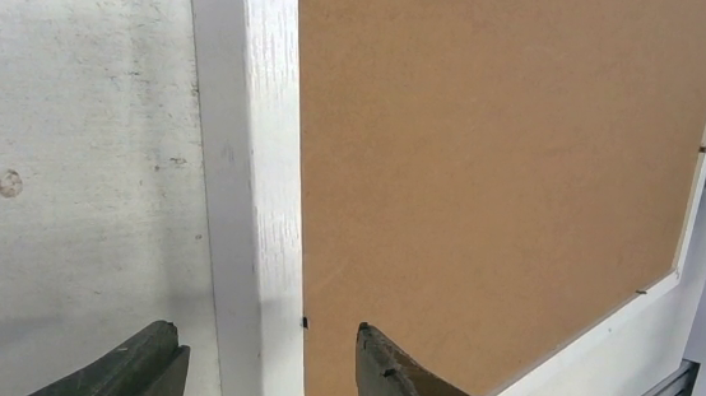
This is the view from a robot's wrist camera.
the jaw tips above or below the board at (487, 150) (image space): Below
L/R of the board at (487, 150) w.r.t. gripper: Right
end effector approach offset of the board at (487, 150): 0.106 m
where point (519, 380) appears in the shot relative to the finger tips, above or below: Below
